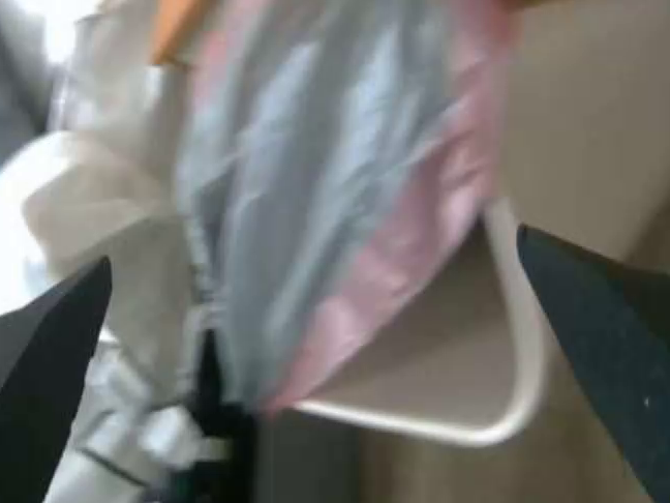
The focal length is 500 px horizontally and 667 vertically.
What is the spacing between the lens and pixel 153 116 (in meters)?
0.658

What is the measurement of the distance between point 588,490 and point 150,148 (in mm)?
593

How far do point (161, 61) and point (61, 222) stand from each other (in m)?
0.200

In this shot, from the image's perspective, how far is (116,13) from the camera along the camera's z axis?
652 millimetres

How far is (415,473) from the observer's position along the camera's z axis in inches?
29.72

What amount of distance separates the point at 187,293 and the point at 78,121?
8.72 inches

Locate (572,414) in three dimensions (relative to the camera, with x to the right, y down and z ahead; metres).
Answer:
(0.256, 0.131, 0.588)

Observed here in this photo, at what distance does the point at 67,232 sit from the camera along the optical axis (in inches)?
17.97

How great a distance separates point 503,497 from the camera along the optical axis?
25.27 inches

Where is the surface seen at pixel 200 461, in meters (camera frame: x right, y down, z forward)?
(-0.096, 0.111, 0.356)

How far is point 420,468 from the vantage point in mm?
748

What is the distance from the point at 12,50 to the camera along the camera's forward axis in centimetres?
69.2

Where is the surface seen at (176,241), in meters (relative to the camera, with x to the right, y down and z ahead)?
(-0.194, -0.009, 0.599)

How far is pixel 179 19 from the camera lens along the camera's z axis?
50.6 cm

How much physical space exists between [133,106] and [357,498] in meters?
0.568

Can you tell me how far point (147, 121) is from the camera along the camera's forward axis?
2.140ft

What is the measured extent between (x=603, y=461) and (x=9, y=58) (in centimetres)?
86.2
